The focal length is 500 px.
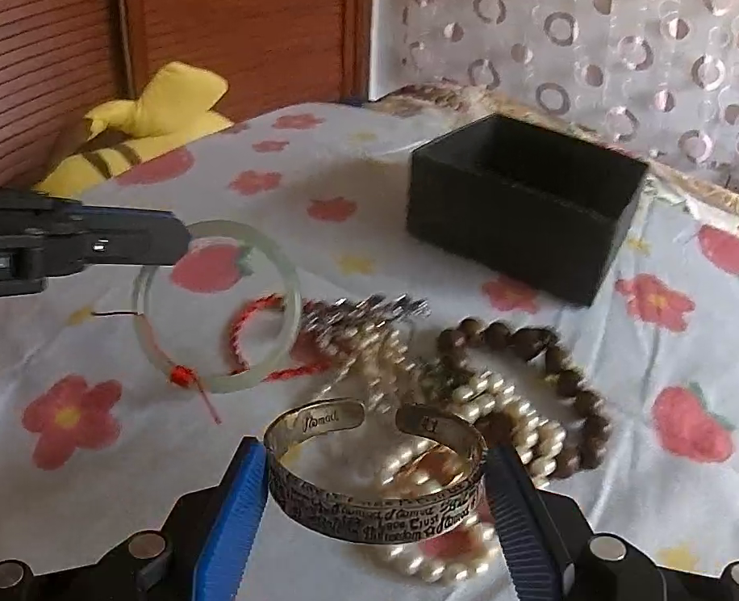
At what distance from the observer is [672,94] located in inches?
63.62

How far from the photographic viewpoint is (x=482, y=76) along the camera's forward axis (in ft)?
6.727

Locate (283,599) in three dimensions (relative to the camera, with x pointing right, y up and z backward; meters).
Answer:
(-0.029, -0.098, -0.141)

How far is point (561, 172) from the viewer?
0.339m

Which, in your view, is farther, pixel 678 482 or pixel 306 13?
pixel 306 13

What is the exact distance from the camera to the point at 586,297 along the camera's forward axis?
0.840 feet

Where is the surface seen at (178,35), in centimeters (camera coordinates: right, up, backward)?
(-38.0, 53.1, -84.1)

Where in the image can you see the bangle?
(217, 306)

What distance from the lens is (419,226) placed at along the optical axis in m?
0.305

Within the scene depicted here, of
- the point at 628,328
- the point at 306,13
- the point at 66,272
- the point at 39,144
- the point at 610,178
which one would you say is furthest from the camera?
the point at 306,13

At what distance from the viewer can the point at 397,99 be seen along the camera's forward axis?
4.429ft

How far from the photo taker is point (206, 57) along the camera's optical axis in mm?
927

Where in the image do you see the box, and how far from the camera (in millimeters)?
(524, 201), 250 millimeters

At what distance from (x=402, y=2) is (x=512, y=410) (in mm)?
2350

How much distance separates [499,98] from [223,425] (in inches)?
57.34

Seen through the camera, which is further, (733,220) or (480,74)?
(480,74)

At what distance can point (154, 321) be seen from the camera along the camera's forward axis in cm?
24.8

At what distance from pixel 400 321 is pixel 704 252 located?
26.0 centimetres

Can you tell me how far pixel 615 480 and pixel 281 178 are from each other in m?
0.320

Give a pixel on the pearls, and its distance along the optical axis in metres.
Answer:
[461, 569], 0.148 metres
